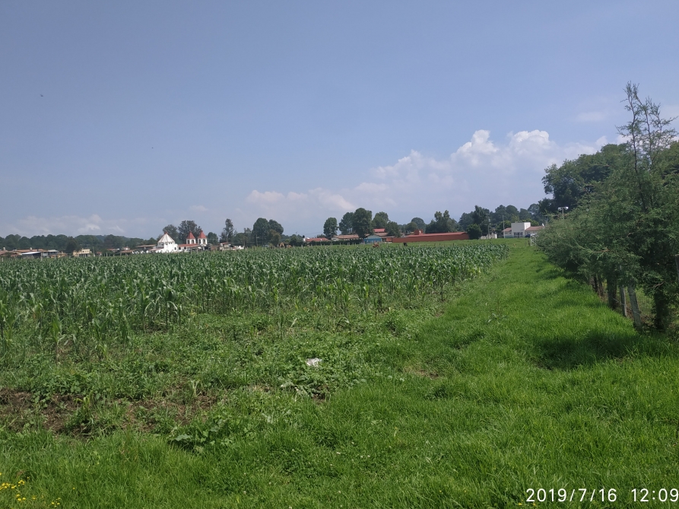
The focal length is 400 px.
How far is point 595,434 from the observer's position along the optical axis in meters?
4.17

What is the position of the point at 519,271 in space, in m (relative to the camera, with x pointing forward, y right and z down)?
(22.70, 10.08, 0.99)

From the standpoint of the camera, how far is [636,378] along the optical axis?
18.0ft

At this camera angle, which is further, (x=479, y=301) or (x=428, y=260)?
(x=428, y=260)

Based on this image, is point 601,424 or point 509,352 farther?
point 509,352

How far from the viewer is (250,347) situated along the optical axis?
323 inches

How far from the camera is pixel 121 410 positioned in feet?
17.6

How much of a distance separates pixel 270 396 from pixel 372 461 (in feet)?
6.96

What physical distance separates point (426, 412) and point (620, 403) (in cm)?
227

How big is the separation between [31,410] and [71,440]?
3.84ft

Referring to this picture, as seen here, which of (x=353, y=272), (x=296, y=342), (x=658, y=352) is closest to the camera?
(x=658, y=352)

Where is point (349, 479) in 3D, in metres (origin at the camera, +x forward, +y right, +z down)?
(3.86, 0.09, 2.15)

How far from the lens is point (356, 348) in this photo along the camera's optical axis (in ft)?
26.7

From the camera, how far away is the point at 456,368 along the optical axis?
700 centimetres

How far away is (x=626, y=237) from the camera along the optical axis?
695 centimetres

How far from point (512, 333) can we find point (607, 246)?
2.46 meters

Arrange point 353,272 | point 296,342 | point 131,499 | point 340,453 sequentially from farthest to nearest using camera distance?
point 353,272, point 296,342, point 340,453, point 131,499

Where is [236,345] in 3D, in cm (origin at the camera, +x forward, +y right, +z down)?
(851, -221, 193)

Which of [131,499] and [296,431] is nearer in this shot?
[131,499]

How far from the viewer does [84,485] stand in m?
3.79

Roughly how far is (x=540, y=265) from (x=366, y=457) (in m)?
23.5

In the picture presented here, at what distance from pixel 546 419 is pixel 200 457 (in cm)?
385

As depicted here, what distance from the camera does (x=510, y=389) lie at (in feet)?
18.3
